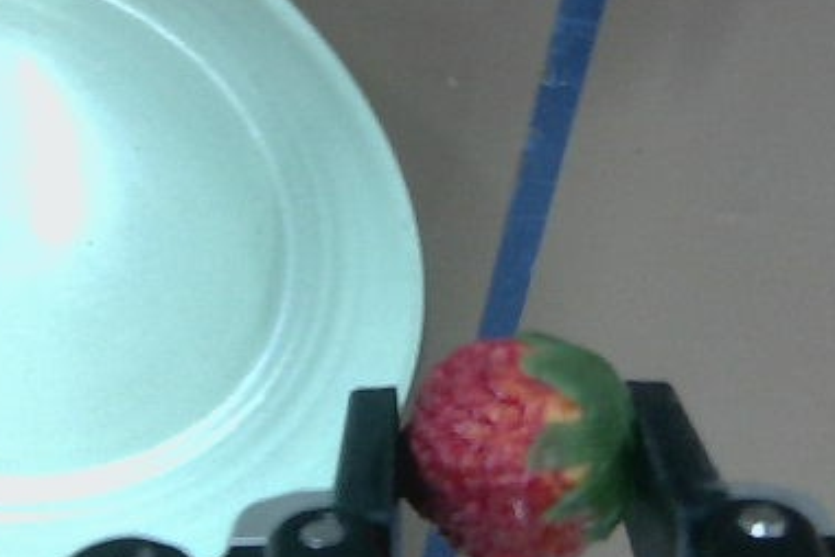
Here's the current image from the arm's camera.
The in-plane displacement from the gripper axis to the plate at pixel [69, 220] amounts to 3.4 inches left and 1.0 inches up.
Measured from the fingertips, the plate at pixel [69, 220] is 4.0 inches away.
